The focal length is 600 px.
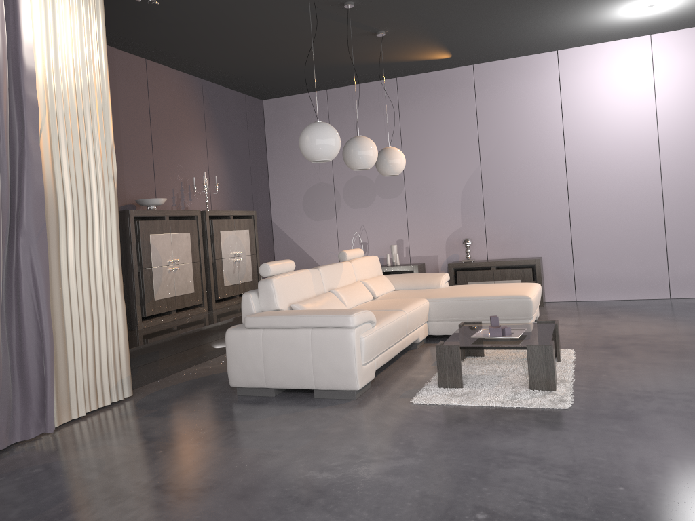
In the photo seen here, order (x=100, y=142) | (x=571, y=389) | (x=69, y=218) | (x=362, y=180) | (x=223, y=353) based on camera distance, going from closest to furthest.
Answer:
(x=571, y=389) < (x=69, y=218) < (x=100, y=142) < (x=223, y=353) < (x=362, y=180)

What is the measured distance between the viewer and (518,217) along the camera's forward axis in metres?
7.37

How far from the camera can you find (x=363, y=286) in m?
5.42

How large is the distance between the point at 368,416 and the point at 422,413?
0.99ft

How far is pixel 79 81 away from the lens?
12.9 feet

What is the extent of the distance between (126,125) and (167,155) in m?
0.66

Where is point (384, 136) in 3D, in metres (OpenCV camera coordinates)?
(0.49, -1.26, 7.97)

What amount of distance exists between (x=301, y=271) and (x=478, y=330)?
4.54ft

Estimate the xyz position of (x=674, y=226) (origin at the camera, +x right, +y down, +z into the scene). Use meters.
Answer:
(3.68, -0.05, 6.76)

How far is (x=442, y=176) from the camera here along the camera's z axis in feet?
25.3

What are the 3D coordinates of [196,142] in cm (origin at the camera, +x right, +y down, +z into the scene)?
(-177, -104, 705)

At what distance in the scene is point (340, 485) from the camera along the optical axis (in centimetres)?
247

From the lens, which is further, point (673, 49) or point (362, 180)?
point (362, 180)

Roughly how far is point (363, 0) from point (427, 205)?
3241 millimetres

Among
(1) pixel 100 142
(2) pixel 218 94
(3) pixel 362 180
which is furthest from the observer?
(3) pixel 362 180

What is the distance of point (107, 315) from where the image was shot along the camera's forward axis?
401 centimetres

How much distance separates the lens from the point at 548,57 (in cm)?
720

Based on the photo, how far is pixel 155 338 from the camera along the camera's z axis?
4.77 metres

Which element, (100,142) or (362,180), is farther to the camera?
(362,180)

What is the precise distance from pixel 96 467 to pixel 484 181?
5.75 meters

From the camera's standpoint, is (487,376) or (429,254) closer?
(487,376)

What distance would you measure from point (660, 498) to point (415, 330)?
2.87 m

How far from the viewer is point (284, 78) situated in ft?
24.6
